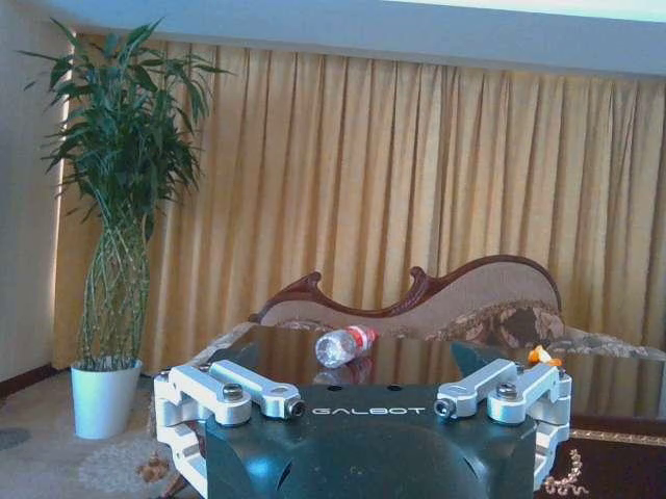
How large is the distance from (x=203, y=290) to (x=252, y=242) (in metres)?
0.465

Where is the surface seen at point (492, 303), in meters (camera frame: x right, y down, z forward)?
(0.841, 0.261, 2.181)

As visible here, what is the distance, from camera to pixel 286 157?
2.810 m

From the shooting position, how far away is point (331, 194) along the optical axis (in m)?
2.803

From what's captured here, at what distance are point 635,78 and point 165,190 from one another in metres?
3.159

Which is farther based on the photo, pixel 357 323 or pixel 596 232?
pixel 596 232

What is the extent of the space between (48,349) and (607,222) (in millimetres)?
3940

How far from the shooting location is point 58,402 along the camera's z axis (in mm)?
2398

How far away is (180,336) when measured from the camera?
2.793 m

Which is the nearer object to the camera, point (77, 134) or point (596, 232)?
point (77, 134)

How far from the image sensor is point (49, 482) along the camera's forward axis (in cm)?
169.9

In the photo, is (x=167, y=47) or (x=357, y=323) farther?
(x=167, y=47)

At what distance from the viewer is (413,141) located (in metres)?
2.789

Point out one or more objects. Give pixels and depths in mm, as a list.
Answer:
- bottle (344, 344): 771 mm

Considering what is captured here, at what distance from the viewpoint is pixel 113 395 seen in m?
2.064

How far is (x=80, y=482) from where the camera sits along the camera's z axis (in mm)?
1710

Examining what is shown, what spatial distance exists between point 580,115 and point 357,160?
1584 mm

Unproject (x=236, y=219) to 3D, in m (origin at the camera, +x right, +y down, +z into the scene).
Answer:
(-0.669, -0.235, 2.808)
